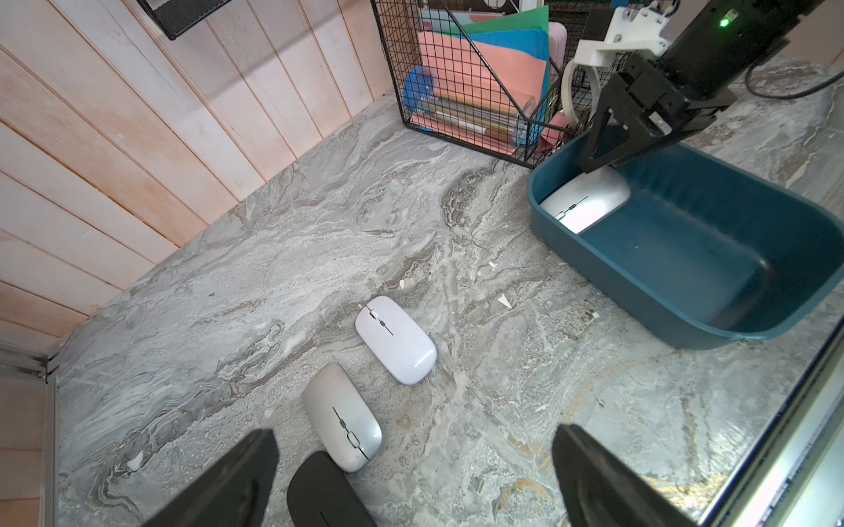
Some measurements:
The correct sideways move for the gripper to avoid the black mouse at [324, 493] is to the right.
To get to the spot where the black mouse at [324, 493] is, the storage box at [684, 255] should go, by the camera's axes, 379 mm to the left, 214 mm down and 38 mm back.
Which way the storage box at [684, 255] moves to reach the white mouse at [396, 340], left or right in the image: left.
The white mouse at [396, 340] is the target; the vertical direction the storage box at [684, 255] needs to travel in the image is down.
